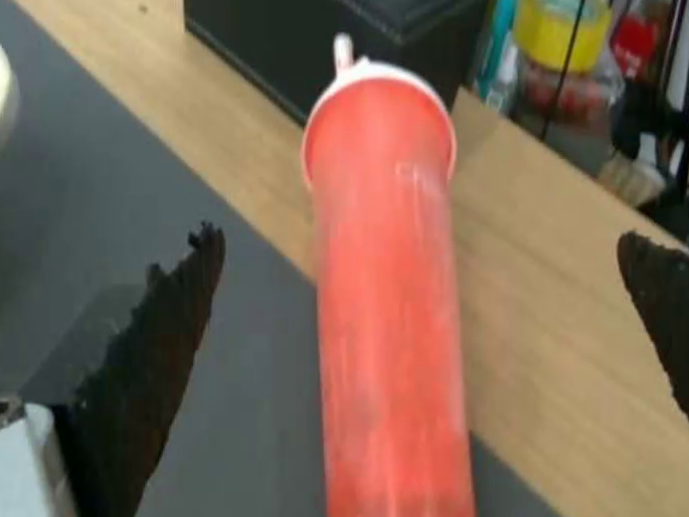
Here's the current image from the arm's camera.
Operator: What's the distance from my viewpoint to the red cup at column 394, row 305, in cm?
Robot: Approx. 21.7 cm
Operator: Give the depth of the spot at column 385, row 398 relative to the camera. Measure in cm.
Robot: Approx. 19.9 cm
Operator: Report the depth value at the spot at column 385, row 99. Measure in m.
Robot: Approx. 0.260 m
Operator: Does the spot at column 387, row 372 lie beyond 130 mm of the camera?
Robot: Yes
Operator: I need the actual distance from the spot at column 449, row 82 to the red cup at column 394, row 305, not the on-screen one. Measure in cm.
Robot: Approx. 20.9 cm
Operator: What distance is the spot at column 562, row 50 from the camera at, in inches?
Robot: Approx. 23.5 in
